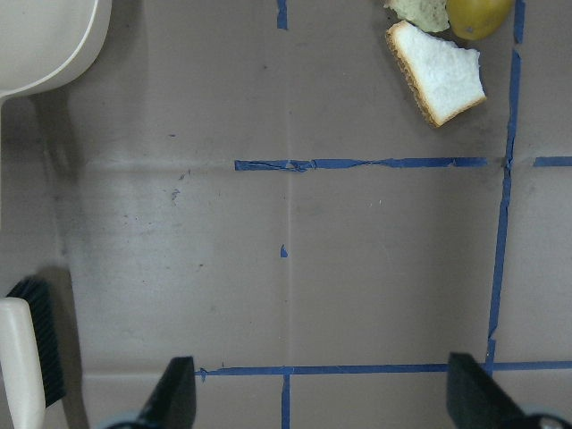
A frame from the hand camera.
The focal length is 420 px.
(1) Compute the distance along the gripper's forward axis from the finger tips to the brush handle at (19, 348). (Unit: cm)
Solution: 24.7 centimetres.
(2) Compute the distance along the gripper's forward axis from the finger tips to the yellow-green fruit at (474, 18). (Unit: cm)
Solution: 23.2 centimetres.
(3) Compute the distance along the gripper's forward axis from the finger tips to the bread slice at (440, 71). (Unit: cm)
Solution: 26.9 centimetres.
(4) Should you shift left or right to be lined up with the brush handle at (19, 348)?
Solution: Left, as far as I can tell.
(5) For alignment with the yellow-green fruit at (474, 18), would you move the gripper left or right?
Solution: Looks like right.
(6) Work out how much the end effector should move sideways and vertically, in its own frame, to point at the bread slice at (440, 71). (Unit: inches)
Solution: Aligning the claw with the bread slice at (440, 71) in the gripper frame takes 5.4 inches to the right and 6.7 inches up.
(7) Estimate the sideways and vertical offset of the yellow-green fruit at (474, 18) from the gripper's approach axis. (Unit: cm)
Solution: To center the yellow-green fruit at (474, 18) on the tool axis, the gripper moves 15.2 centimetres to the right and 20.7 centimetres up.
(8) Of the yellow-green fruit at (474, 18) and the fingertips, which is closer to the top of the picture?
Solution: The yellow-green fruit at (474, 18) is closer to the top edge than the fingertips.
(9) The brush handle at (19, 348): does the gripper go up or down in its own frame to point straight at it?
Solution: In the gripper's frame, the vertical direction toward the brush handle at (19, 348) is down.
